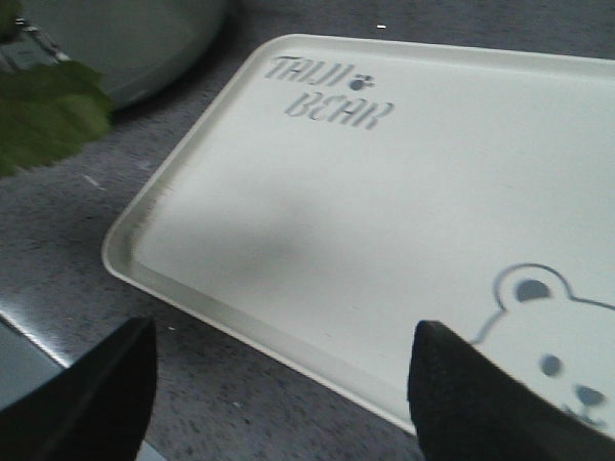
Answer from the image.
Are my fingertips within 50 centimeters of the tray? Yes.
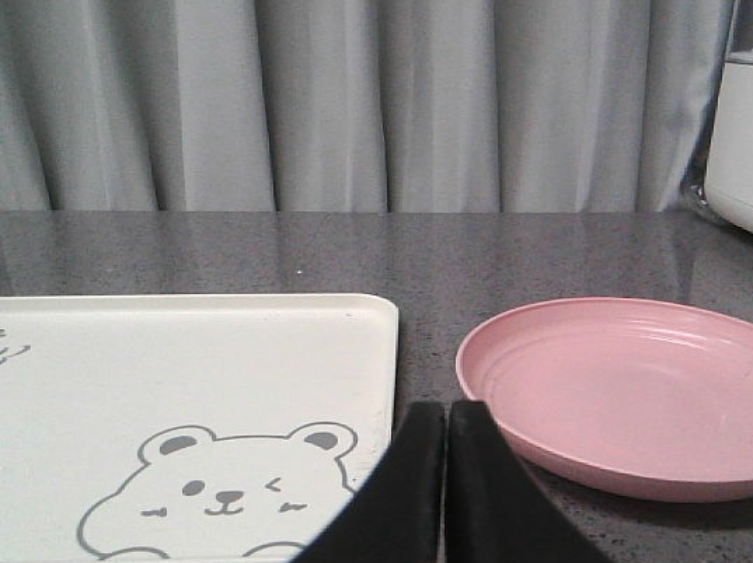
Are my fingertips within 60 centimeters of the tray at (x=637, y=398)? Yes.
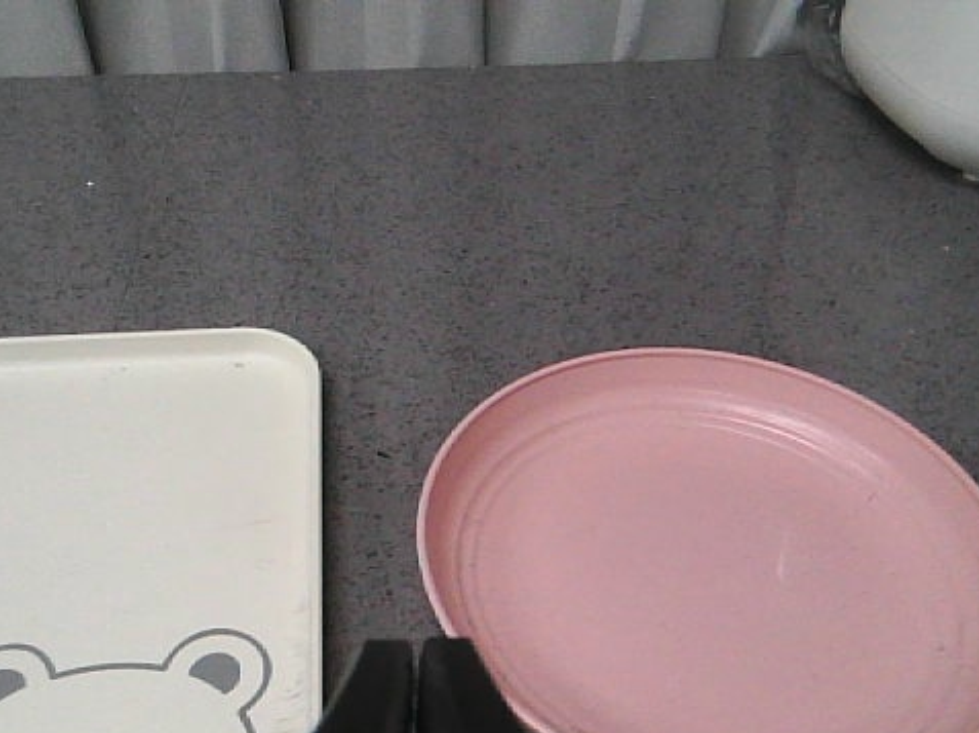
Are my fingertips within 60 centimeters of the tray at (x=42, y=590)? Yes.
